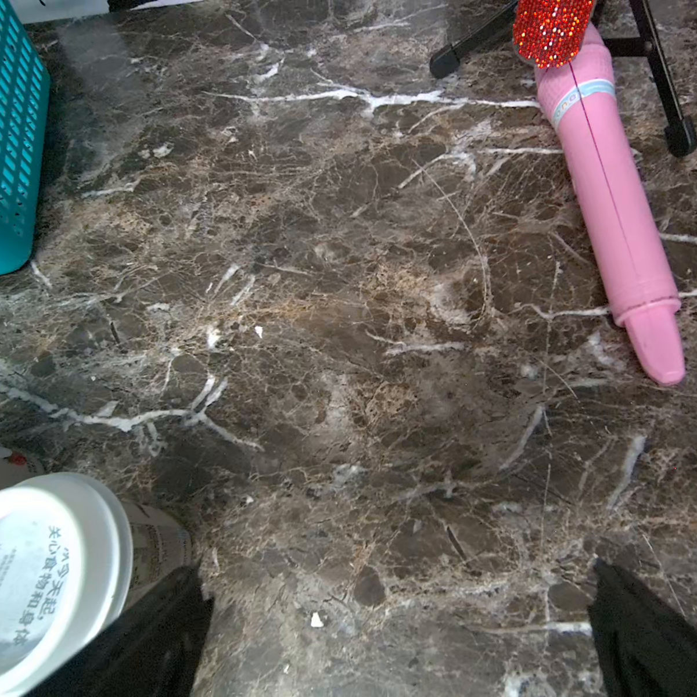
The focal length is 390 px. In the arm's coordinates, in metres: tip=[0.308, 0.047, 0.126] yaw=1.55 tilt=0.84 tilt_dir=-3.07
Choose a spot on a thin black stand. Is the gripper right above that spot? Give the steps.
Thin black stand: pixel (649, 51)
Spot straight below the gripper: (418, 551)
Error right in the image: about 0.152 m
Error up in the image: about 0.274 m
Image right, in the arm's axes = (cos(yaw), sin(yaw)) = (cos(1.55), sin(1.55)) = (0.021, 1.000)
Image up, in the arm's axes = (-sin(yaw), cos(yaw)) = (-1.000, 0.021)
Move = error right * image right + error up * image up = 0.152 * (0.021, 1.000) + 0.274 * (-1.000, 0.021) = (-0.271, 0.158) m
New position = tip + move = (0.308, 0.047) + (-0.271, 0.158) = (0.037, 0.205) m
Length of the move = sqrt((-0.271)^2 + 0.158^2) = 0.314 m
Lined up (within 0.02 m)? 0.314 >= 0.02, so no
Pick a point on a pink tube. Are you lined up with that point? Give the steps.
Pink tube: pixel (575, 88)
Spot straight below the gripper: (418, 551)
Error right in the image: about 0.104 m
Error up in the image: about 0.251 m
Image right, in the arm's axes = (cos(yaw), sin(yaw)) = (cos(1.55), sin(1.55)) = (0.021, 1.000)
Image up, in the arm's axes = (-sin(yaw), cos(yaw)) = (-1.000, 0.021)
Move = error right * image right + error up * image up = 0.104 * (0.021, 1.000) + 0.251 * (-1.000, 0.021) = (-0.249, 0.109) m
New position = tip + move = (0.308, 0.047) + (-0.249, 0.109) = (0.059, 0.156) m
Length of the move = sqrt((-0.249)^2 + 0.109^2) = 0.272 m
Lined up (within 0.02 m)? 0.272 >= 0.02, so no
